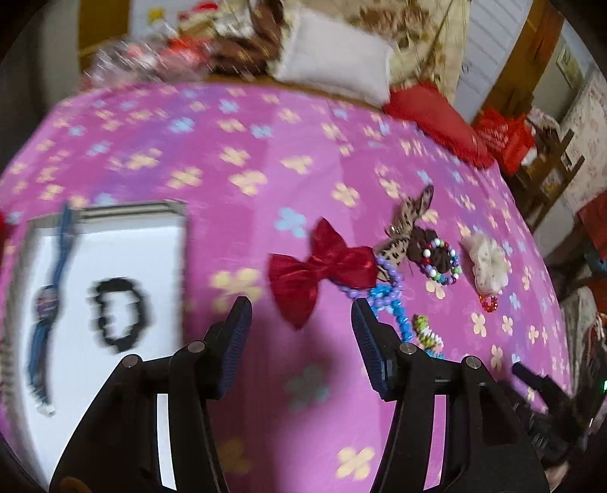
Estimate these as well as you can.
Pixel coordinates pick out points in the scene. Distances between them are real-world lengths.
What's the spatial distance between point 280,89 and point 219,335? 58.3cm
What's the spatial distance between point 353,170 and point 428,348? 26.9cm
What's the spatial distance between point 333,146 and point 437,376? 37.3cm
